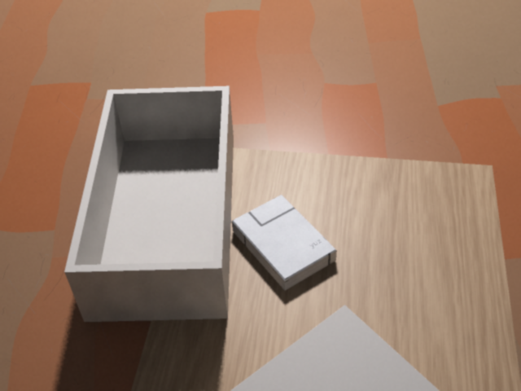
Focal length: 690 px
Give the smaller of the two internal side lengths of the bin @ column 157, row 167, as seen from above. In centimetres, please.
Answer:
7.5
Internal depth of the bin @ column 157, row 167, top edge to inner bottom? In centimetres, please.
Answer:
4.3
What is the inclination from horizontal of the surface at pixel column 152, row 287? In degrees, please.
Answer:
90
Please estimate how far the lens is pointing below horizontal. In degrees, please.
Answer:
47
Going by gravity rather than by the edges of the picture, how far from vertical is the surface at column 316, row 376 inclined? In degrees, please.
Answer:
90
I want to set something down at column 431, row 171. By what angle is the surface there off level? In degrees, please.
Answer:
0
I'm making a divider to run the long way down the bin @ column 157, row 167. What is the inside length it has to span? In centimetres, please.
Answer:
14.7
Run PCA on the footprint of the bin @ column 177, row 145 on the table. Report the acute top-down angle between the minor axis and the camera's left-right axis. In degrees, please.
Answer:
2
